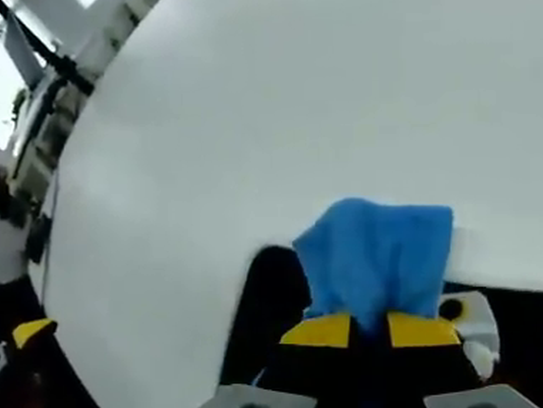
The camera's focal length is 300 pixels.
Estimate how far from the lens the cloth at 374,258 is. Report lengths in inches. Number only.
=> 4.1
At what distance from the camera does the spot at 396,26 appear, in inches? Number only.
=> 7.4
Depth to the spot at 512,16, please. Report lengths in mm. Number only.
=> 136
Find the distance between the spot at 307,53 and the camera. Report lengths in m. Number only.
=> 0.225
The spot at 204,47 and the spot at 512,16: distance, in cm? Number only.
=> 33.1
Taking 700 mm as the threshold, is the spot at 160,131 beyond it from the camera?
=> nope
